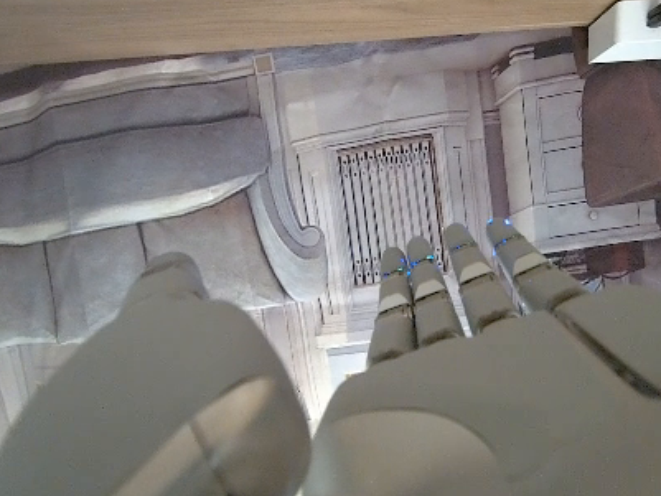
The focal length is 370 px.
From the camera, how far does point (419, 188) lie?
0.503 m

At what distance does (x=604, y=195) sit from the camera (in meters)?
0.452

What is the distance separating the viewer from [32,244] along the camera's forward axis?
65.2 centimetres

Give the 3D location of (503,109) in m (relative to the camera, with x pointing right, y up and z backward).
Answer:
(0.239, 0.175, -0.472)

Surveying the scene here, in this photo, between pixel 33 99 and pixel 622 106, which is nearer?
pixel 622 106

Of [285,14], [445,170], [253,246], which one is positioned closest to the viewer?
[285,14]

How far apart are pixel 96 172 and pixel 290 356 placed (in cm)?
36.9

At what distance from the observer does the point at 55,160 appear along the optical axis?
0.596m

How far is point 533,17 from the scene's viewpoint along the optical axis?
40.8 cm

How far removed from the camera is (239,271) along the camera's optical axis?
0.573 metres

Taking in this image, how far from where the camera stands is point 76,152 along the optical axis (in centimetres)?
58.4

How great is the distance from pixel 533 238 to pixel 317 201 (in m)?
0.311

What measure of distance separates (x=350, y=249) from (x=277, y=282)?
0.389 ft

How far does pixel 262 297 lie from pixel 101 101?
340 millimetres

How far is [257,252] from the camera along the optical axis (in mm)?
564

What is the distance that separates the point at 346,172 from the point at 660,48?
40.8cm

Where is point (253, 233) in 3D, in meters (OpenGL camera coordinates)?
(-0.109, 0.020, -0.562)

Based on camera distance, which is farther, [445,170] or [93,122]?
[93,122]

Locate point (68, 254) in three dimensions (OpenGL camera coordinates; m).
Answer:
(-0.377, -0.008, -0.606)

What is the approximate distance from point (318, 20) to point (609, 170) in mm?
418

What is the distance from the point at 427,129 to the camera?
1.620 feet

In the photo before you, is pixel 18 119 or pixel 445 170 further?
pixel 18 119

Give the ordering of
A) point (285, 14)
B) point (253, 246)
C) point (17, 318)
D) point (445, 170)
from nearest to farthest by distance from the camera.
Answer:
1. point (285, 14)
2. point (445, 170)
3. point (253, 246)
4. point (17, 318)
